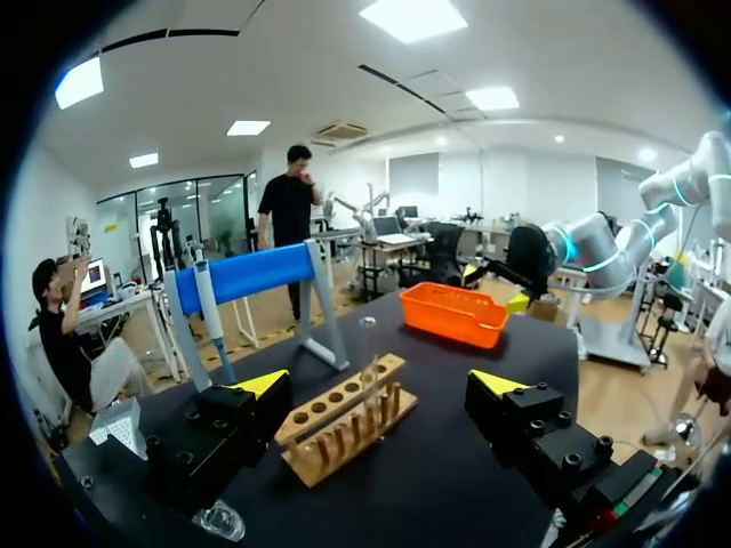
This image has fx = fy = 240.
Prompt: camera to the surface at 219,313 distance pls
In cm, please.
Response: It's about 261.8 centimetres away.

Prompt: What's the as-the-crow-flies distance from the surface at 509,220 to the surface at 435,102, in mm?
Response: About 2181 millimetres, straight-line.

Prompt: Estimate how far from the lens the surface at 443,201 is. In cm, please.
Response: Somewhere near 542.2 centimetres.

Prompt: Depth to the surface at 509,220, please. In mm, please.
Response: 3445 millimetres from the camera.

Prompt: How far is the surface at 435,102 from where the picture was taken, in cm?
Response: It's about 252.7 centimetres away.

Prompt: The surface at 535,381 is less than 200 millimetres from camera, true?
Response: no

